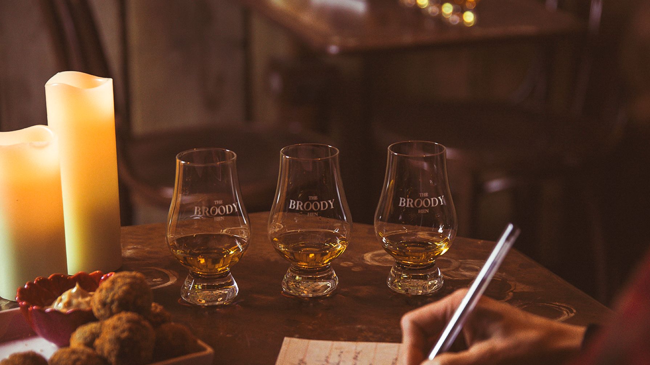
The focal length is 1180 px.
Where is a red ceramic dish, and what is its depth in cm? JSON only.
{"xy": [46, 297], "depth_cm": 82.7}
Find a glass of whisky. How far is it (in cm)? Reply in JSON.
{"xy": [207, 224], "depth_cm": 87.5}
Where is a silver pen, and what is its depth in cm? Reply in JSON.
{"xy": [470, 298], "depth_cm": 73.6}
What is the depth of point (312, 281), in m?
0.900
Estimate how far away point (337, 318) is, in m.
0.858
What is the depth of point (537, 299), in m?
0.901
